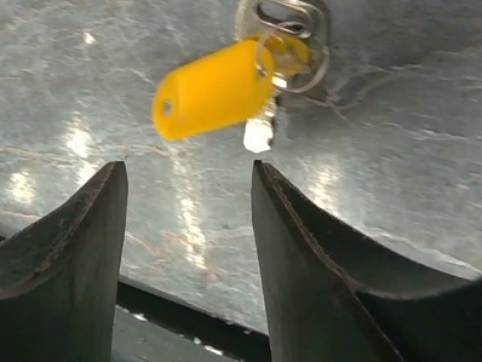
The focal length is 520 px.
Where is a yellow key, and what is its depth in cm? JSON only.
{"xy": [213, 93], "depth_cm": 14.7}
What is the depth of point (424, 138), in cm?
13.3
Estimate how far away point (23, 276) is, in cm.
7.3
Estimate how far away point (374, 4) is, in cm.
12.2
